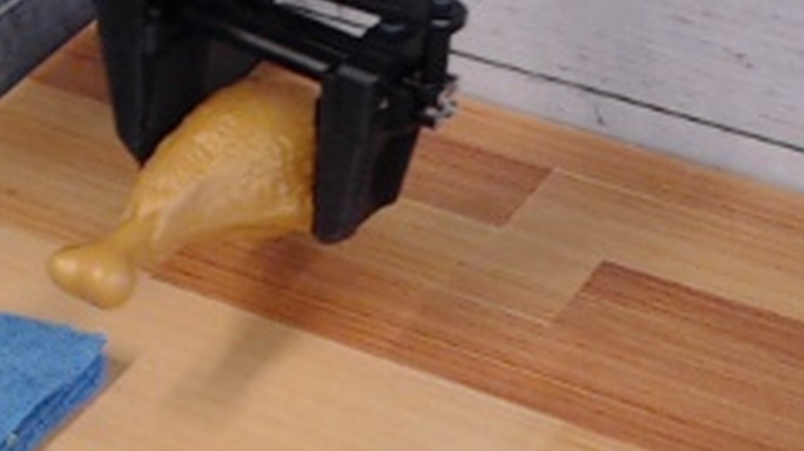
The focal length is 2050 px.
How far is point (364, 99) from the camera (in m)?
0.47
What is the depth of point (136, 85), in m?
0.50
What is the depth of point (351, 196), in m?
0.49
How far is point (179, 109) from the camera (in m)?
0.52
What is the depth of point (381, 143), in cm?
47.6
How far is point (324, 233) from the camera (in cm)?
49.9
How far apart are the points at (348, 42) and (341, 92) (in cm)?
1.7
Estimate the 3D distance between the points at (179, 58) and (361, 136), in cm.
6.7
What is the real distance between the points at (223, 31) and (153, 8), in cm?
1.7
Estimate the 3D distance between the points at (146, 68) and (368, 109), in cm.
6.7
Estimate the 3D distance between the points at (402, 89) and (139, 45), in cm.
6.9
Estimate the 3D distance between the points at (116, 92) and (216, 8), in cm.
3.8
